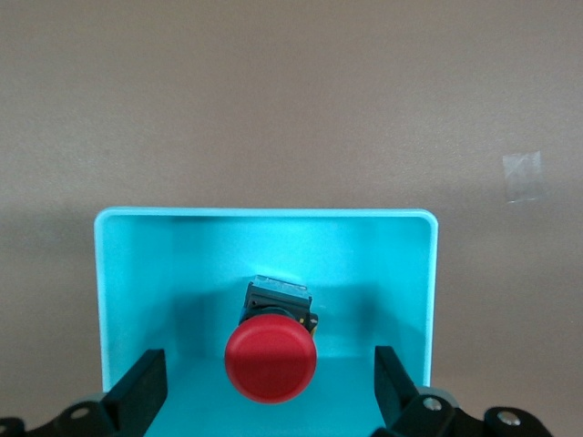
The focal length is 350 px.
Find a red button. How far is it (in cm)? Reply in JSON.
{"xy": [270, 352], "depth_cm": 14.5}
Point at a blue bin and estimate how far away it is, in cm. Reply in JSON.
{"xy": [177, 268], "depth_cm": 21.8}
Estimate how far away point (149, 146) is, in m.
0.213
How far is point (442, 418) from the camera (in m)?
0.098
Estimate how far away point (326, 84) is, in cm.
21.2
